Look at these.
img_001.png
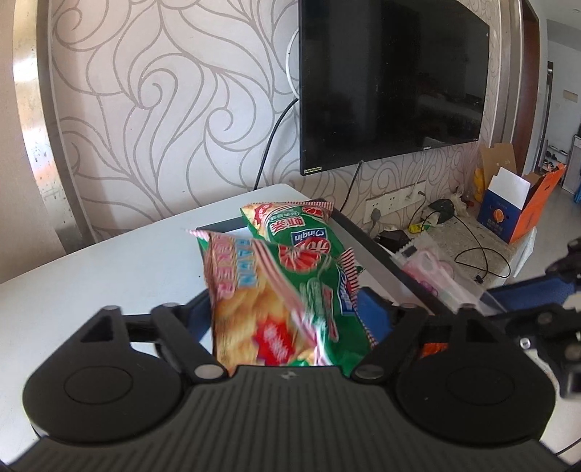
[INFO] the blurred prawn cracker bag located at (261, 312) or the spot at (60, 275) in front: blurred prawn cracker bag located at (261, 312)
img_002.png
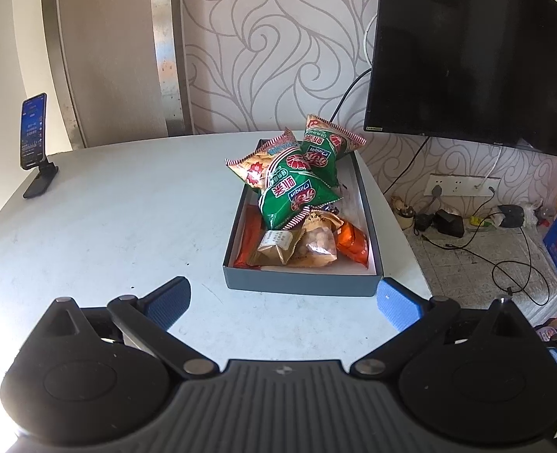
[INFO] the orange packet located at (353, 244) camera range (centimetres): 33.7
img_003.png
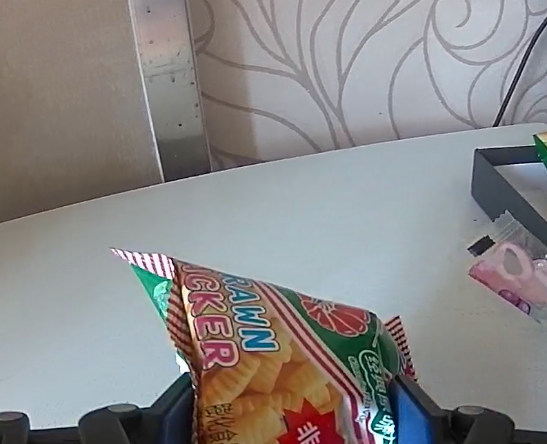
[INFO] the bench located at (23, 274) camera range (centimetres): 36.3
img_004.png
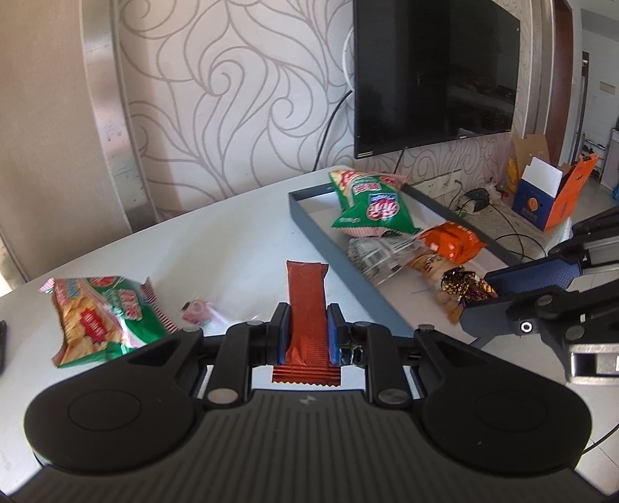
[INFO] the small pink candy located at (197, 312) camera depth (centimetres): 27.7
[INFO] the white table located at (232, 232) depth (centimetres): 39.8
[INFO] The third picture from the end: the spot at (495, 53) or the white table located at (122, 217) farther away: spot at (495, 53)
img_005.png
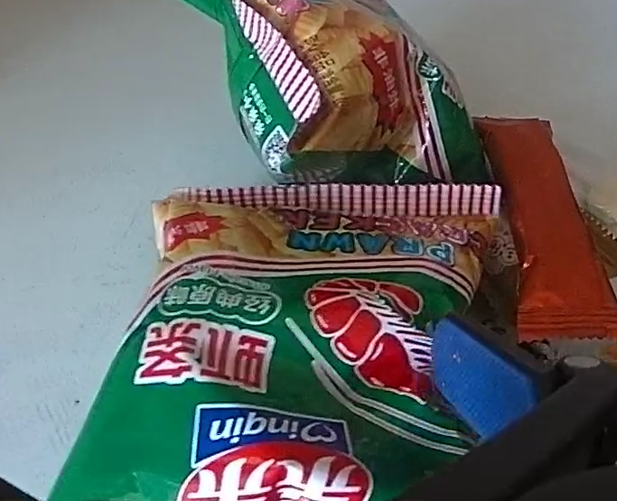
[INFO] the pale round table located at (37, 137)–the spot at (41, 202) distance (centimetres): 4.6
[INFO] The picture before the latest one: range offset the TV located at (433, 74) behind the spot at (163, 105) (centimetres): 17.6
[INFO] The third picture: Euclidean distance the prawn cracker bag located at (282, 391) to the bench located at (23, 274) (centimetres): 31.0
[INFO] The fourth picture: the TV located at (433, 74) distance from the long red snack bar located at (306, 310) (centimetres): 74.9
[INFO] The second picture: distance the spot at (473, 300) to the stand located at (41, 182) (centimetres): 118.3
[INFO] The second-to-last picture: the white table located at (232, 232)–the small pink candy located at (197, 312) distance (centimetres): 14.8
